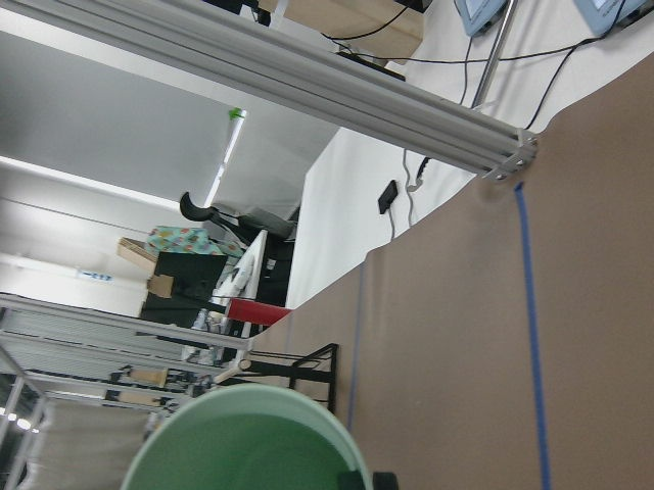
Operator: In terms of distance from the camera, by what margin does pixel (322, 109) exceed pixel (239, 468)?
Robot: 27 cm
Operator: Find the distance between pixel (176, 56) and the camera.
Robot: 44 cm
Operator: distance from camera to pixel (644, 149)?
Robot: 40 cm
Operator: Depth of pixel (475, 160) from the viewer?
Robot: 53 cm
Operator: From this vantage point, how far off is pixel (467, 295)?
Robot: 58 cm
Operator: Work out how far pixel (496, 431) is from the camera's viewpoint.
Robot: 48 cm
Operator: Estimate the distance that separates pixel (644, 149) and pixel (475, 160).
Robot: 17 cm
